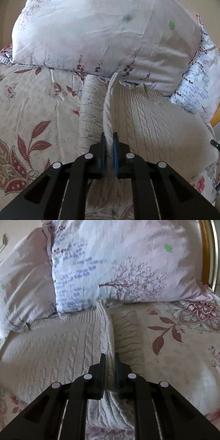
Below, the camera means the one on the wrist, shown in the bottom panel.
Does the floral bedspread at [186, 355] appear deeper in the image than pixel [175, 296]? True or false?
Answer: False.
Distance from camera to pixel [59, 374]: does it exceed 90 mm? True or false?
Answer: True.
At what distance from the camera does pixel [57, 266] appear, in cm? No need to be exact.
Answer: Roughly 21 cm.
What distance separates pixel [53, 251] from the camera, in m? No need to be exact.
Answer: Roughly 0.19 m.
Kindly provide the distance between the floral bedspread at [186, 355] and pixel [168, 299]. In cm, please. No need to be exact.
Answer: Roughly 14 cm.
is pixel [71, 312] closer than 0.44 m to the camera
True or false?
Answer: True.
